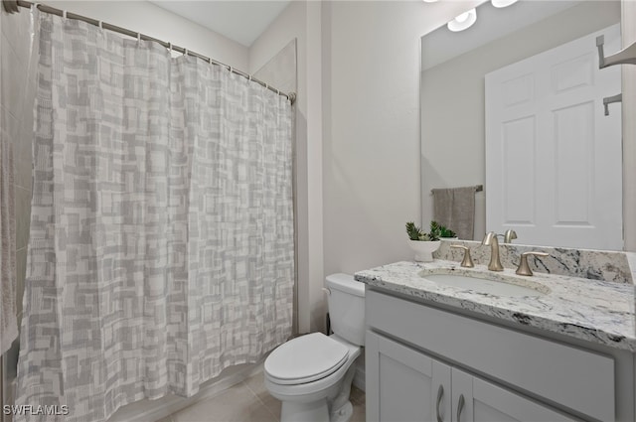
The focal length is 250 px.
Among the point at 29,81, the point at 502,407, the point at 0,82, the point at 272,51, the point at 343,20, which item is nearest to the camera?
the point at 502,407

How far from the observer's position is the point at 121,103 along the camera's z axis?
122 cm

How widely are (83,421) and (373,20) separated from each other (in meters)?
2.58

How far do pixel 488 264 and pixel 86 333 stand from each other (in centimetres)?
180

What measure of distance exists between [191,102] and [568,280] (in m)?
1.87

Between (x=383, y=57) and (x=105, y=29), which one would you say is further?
(x=383, y=57)

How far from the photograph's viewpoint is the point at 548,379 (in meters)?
0.61

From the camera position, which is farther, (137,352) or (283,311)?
(283,311)

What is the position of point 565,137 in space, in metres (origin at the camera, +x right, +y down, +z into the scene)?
(0.95, -0.28, 0.97)

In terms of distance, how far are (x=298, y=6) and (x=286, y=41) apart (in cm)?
25

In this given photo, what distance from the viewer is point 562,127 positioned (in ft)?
3.19

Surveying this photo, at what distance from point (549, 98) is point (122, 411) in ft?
8.16

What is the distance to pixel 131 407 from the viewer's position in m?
1.36

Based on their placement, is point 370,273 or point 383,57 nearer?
point 370,273

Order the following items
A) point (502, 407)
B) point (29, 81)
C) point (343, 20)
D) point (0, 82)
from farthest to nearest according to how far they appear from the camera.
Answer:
1. point (343, 20)
2. point (29, 81)
3. point (0, 82)
4. point (502, 407)

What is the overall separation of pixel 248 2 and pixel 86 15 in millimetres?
1118

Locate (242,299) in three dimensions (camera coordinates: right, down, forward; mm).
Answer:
(-485, 571, 1632)

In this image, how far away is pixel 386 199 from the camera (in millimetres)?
1551

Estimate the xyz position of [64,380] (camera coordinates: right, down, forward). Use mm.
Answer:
(-1060, 710, 1055)

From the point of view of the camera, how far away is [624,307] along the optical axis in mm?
654

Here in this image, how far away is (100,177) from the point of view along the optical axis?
115cm

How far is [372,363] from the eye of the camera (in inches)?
40.0

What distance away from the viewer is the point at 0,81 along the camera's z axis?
94 cm
